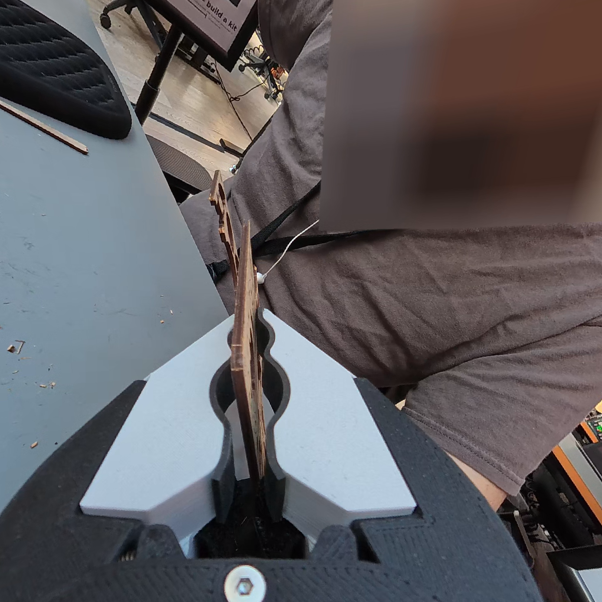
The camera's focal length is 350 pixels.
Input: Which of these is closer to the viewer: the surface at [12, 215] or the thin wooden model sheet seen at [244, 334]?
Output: The thin wooden model sheet seen at [244, 334]
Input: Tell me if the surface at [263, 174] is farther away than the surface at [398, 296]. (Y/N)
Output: Y
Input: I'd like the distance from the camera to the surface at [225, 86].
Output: 344.5 cm
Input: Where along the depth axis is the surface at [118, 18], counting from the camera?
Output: 241.0 cm
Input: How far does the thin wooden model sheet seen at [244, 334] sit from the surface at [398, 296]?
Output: 25.7 cm
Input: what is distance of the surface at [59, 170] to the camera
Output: 25.9 cm
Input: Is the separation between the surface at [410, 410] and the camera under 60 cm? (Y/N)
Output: Y
